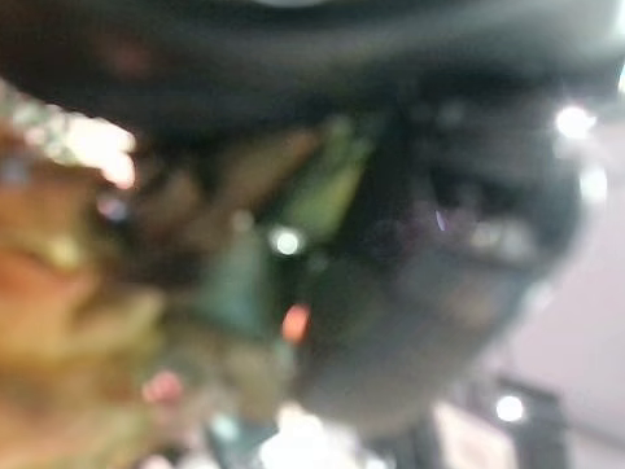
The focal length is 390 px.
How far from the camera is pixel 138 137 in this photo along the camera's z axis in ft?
0.23

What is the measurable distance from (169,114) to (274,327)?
0.137ft

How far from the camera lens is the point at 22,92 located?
6.3 centimetres

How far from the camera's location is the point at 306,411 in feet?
0.25

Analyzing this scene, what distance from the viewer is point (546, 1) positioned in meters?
0.05

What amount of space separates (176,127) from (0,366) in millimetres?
50

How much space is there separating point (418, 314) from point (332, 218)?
0.02 m

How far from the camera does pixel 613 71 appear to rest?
0.06 metres

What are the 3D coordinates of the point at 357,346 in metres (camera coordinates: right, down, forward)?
(0.008, 0.020, 0.069)

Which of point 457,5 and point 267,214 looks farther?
point 267,214

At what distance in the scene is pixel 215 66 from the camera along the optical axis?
0.188ft

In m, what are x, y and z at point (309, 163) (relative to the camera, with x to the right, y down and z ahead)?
(-0.001, -0.012, 0.070)

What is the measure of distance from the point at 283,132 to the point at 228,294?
3.0 cm

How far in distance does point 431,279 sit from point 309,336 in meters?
0.03

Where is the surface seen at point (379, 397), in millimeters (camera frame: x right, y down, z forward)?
(12, 29, 68)

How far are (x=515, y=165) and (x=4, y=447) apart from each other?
11.5cm

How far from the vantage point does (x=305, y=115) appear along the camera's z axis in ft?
0.21

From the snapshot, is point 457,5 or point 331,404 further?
point 331,404

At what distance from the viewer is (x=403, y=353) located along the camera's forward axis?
0.07 m

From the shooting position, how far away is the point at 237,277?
73 millimetres
